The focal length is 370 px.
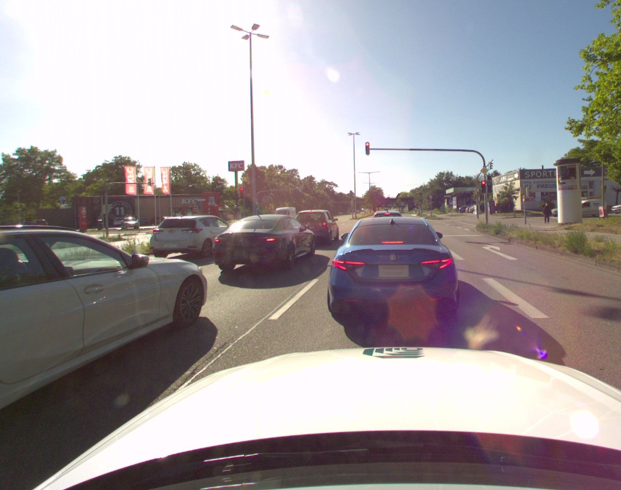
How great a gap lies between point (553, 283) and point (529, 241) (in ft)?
25.9

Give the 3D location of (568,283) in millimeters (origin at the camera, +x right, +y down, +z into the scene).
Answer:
(5171, 813, 6557)

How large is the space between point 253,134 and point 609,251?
23.4 meters

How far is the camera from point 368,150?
2374 cm

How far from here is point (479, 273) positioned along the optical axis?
8003mm

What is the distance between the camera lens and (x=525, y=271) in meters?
8.11

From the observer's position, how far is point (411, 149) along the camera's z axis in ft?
76.8

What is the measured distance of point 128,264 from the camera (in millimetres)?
4597

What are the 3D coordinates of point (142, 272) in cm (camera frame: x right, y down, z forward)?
(-179, 28, 464)

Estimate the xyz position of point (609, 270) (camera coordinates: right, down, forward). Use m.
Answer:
(7.23, 0.67, 7.70)

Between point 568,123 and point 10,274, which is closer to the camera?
point 10,274

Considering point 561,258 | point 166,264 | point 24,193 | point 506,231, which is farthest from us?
point 24,193

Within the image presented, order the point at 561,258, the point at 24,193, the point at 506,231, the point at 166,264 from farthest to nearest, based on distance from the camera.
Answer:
the point at 24,193
the point at 506,231
the point at 561,258
the point at 166,264

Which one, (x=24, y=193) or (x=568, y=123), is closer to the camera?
(x=568, y=123)

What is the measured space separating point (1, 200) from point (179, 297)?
3995 inches

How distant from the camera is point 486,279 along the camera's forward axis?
24.3ft

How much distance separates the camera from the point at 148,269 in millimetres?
4741

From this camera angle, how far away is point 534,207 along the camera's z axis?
4869 cm

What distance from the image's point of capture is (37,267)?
3.65 meters

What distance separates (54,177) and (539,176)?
319ft

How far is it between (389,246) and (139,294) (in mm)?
2847

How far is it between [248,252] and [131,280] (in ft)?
16.3

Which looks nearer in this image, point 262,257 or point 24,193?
point 262,257
